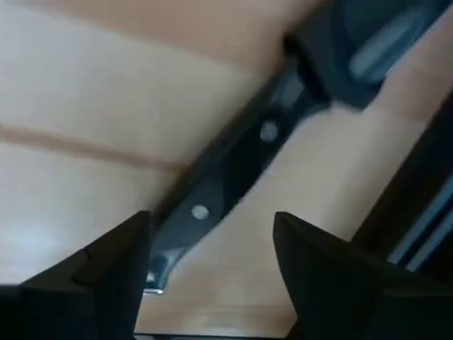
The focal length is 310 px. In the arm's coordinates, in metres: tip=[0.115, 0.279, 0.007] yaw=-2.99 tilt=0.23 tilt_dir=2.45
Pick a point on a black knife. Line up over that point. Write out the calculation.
Black knife: pixel (236, 184)
Going straight down, the gripper lands at: (210, 212)
Gap right in the picture ≈ 0.009 m
Gap up in the picture ≈ 0.012 m
Picture right, in the arm's axes = (cos(yaw), sin(yaw)) = (cos(-2.99), sin(-2.99)) = (-0.989, -0.151)
Picture up, in the arm's axes = (-sin(yaw), cos(yaw)) = (0.151, -0.989)
Move = gap right × picture right + gap up × picture up = 0.009 × (-0.989, -0.151) + 0.012 × (0.151, -0.989) = (-0.007, -0.013) m
Goal = tip + move = (0.115, 0.279) + (-0.007, -0.013) = (0.108, 0.266) m
Distance to move = √((-0.007)² + (-0.013)²) = 0.015 m
Lined up before the move (within 0.02 m)? 0.015 < 0.02, so yes
